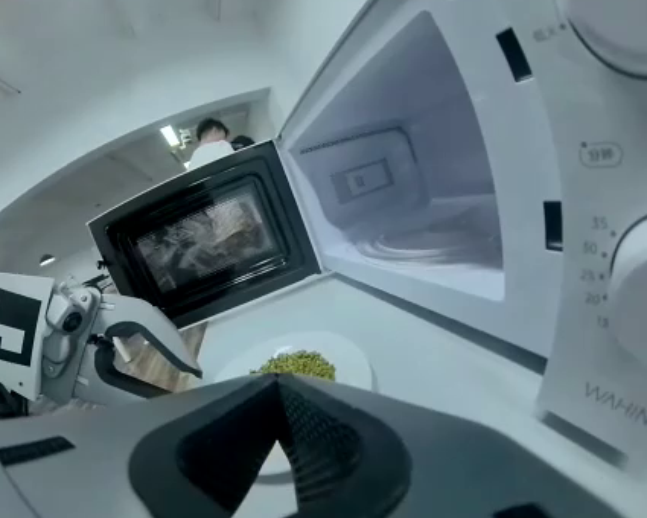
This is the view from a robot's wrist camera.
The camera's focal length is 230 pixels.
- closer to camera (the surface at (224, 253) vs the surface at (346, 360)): surface at (346, 360)
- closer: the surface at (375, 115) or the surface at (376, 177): surface at (375, 115)
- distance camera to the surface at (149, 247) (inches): 12.7
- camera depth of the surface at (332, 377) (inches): 7.2
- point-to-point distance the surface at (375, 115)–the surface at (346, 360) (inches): 13.5
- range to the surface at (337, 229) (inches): 15.8
